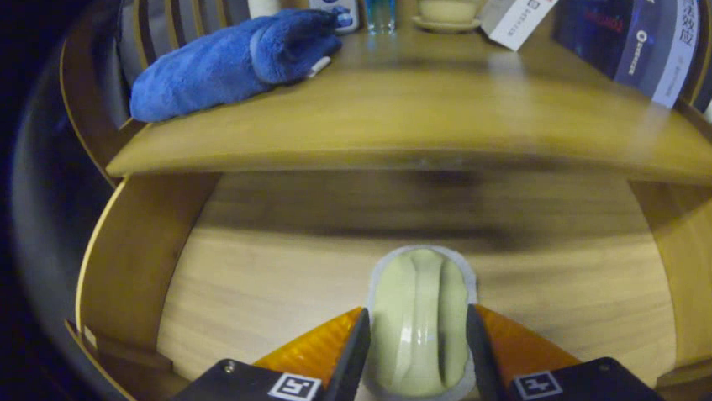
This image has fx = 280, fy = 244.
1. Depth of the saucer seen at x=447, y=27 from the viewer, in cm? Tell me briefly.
The depth is 24.1 centimetres.
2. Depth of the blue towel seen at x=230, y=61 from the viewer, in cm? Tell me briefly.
The depth is 14.6 centimetres.
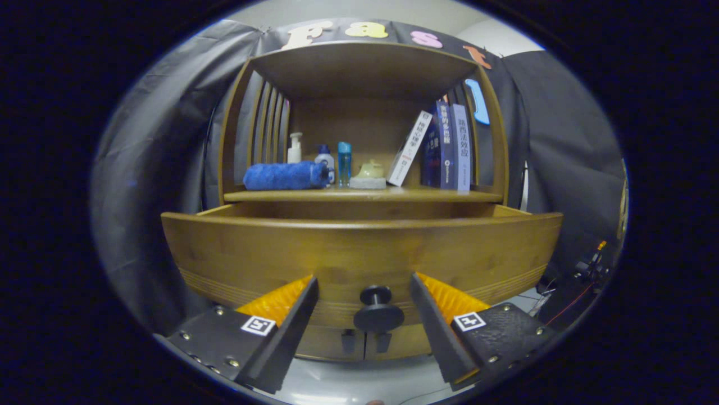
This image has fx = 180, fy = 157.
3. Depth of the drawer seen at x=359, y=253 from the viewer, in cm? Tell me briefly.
The depth is 14.0 centimetres.
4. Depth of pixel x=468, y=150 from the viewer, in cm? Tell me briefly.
The depth is 36.6 centimetres.
